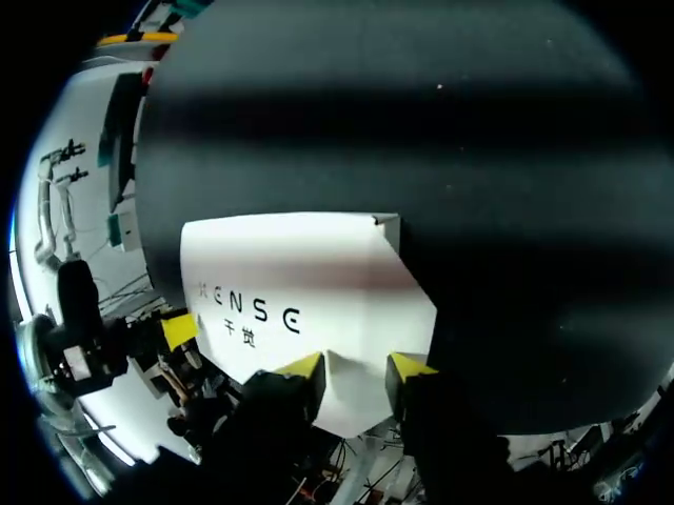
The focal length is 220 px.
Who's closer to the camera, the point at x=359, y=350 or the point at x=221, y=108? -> The point at x=359, y=350
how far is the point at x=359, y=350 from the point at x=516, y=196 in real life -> Approximately 12.5 cm
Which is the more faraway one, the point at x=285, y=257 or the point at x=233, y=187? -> The point at x=233, y=187
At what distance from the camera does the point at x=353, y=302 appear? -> Approximately 10.5 cm
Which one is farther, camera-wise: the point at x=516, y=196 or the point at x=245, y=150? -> The point at x=245, y=150
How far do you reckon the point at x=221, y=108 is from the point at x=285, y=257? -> Approximately 20.1 cm
